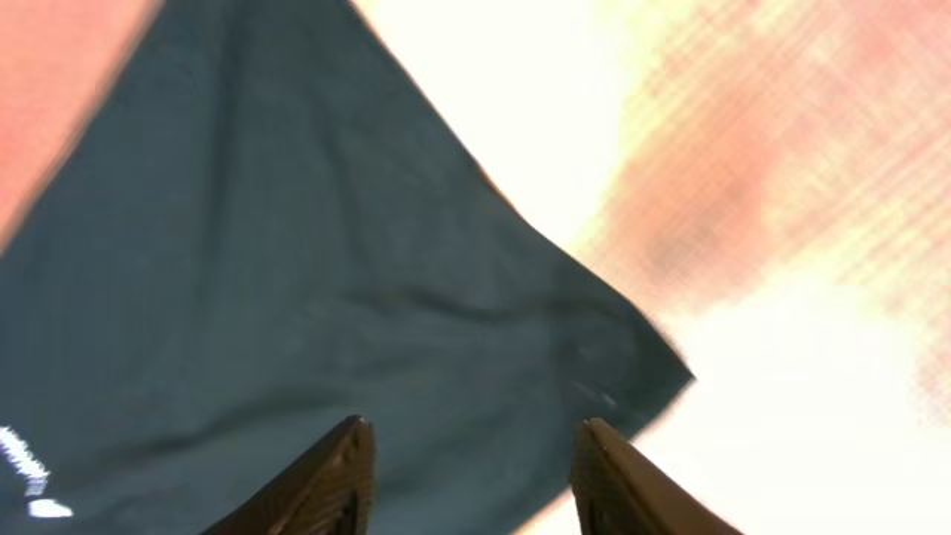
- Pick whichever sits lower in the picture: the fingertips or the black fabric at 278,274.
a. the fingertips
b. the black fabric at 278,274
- a
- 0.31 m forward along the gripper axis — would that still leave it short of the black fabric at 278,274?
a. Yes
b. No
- b
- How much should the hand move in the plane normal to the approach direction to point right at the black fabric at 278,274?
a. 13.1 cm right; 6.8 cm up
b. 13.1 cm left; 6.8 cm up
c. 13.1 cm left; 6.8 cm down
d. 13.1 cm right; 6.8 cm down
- c
